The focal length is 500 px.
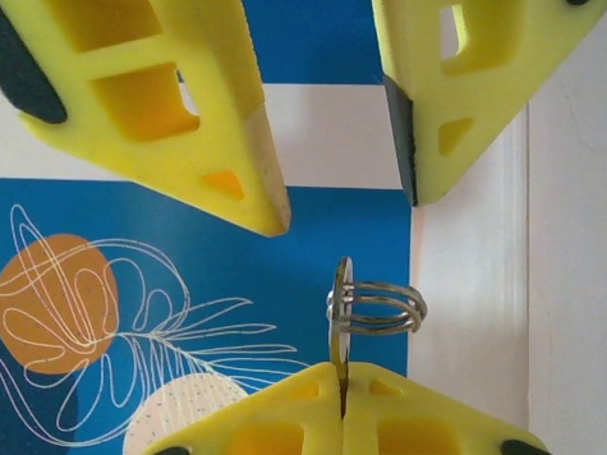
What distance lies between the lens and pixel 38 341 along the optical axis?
605 mm

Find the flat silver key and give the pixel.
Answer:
(340,320)

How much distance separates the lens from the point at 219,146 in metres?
0.067

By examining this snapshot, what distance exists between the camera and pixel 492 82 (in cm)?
6.5

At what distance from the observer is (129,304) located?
600 millimetres

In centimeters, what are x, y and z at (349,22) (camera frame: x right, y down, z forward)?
(5.6, -25.1, 60.0)

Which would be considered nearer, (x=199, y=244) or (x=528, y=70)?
(x=528, y=70)

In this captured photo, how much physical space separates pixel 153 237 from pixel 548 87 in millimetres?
461

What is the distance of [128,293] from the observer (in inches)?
23.68

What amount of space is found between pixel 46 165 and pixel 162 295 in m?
0.209

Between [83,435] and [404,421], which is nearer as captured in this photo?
[404,421]

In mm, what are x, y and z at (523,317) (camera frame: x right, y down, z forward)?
(240, 98, 537)

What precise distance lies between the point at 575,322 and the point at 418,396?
389mm

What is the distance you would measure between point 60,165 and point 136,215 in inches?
4.28

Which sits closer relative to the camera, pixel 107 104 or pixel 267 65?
pixel 107 104

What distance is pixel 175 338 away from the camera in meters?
0.595

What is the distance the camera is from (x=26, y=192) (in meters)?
0.622

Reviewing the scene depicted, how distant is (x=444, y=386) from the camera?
54.8 cm
